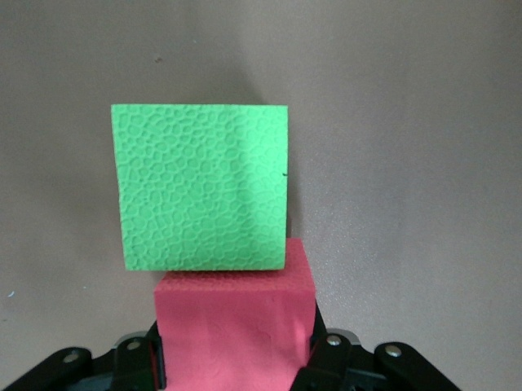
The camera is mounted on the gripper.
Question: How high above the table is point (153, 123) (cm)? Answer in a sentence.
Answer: Its height is 6.0 cm.

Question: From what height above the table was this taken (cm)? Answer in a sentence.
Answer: The camera is at 17.3 cm.

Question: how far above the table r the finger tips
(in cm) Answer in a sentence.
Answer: The tips are 2.5 cm up.

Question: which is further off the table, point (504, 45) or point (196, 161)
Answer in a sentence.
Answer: It's point (196, 161).

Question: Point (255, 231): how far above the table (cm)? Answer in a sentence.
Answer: It's 6.1 cm up.

